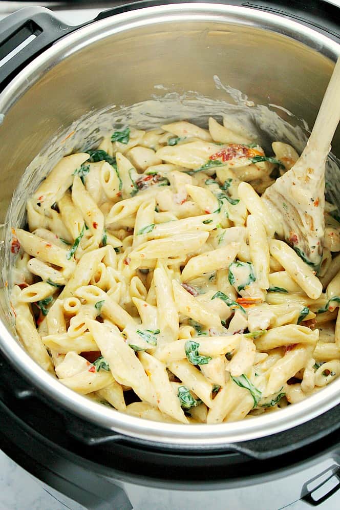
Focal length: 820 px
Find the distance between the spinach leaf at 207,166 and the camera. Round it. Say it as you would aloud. twenty-three inches
